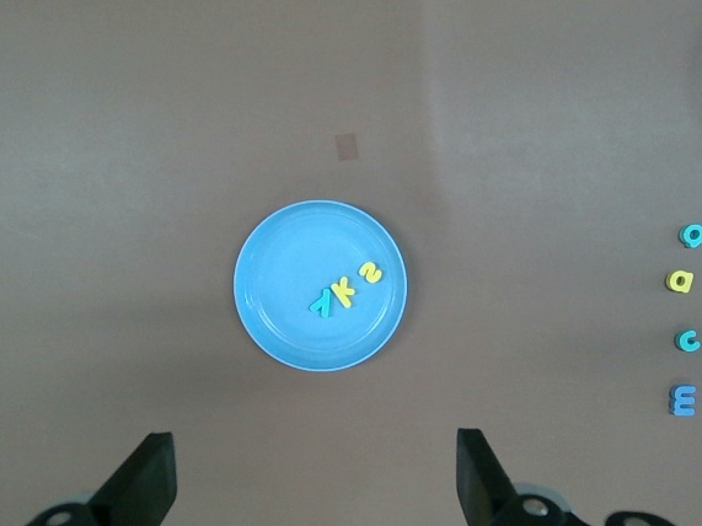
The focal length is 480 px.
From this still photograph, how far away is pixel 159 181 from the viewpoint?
55.8 cm

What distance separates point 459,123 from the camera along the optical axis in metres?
0.55

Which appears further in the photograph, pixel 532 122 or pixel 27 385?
pixel 27 385

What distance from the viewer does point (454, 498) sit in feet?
1.93

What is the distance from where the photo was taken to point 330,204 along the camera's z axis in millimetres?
538

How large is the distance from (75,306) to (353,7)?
0.48 meters

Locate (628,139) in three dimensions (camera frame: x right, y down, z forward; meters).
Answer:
(0.319, -0.142, 0.543)

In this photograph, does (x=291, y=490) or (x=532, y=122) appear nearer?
(x=532, y=122)

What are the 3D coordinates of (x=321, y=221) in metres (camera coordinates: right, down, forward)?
(-0.034, -0.048, 0.552)

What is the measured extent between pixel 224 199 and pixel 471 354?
34.6 cm

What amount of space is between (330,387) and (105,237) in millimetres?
325

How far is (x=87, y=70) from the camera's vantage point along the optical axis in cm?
54.8

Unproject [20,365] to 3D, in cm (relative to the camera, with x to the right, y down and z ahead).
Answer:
(-40.9, 12.7, 58.3)

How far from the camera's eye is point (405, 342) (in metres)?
0.57

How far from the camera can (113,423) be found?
1.927ft

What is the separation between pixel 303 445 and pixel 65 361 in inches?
12.20

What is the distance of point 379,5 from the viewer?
1.751 feet

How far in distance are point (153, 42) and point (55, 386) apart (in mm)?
433

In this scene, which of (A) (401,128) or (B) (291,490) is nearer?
(A) (401,128)

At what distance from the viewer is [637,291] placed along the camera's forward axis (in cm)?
55.9

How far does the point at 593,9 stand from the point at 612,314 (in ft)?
1.14
